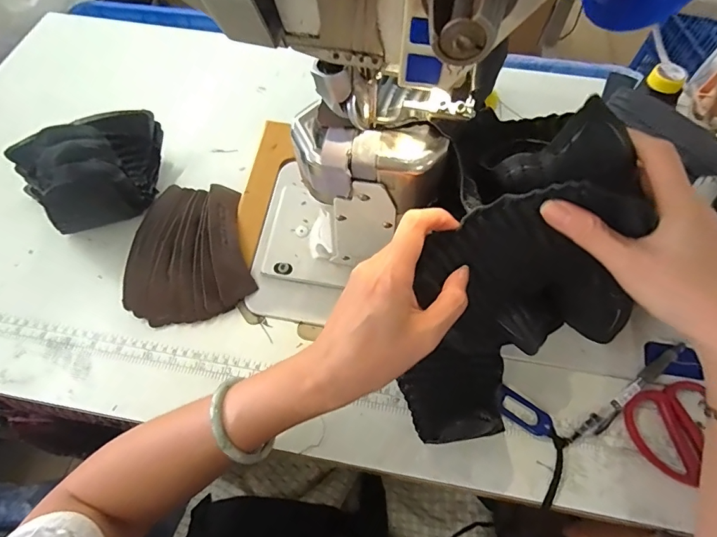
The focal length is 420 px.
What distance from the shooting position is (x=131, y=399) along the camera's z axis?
0.37 m

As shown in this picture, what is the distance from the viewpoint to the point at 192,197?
17.46 inches

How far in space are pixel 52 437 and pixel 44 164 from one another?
279 millimetres

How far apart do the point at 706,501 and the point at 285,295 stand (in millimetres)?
339

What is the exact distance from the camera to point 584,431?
1.162ft

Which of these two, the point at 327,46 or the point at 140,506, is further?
the point at 140,506

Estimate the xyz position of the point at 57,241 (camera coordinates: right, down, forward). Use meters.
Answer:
(-0.313, -0.028, 0.441)

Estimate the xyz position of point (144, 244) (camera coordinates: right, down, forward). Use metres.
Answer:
(-0.212, -0.024, 0.418)

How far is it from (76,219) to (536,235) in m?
0.40

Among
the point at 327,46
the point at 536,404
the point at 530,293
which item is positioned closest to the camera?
the point at 327,46

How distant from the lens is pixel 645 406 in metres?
0.37

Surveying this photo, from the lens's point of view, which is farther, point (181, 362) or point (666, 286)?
point (181, 362)

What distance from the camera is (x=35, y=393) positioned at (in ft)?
1.22

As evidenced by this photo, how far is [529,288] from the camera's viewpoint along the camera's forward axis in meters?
0.32

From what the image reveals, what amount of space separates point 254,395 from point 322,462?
0.28 meters

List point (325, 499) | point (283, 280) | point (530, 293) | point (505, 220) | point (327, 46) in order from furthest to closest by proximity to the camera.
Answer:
point (325, 499), point (283, 280), point (530, 293), point (505, 220), point (327, 46)

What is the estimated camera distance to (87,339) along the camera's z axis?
392 mm

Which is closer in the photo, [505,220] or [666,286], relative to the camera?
[666,286]

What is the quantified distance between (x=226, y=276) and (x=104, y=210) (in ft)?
0.43

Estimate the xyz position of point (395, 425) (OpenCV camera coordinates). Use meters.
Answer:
(0.032, 0.134, 0.360)

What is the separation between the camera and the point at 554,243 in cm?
29.1

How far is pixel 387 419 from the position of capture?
1.191 ft

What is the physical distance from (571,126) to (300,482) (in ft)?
1.47
